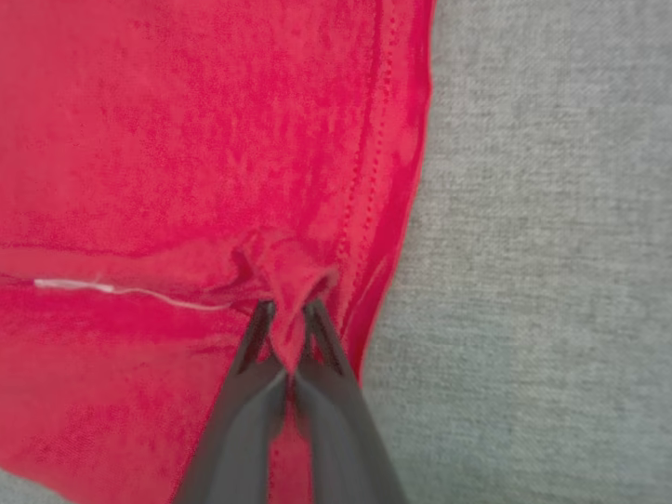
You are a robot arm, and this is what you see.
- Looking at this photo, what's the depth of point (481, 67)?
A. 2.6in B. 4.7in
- B.
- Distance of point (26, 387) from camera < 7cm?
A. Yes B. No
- B.
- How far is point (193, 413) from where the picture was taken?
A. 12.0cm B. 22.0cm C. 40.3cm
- A.
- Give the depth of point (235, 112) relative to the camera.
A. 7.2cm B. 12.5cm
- B.
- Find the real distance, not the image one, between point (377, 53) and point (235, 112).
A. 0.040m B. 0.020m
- A.
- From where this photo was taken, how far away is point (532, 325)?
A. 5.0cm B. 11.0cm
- B.
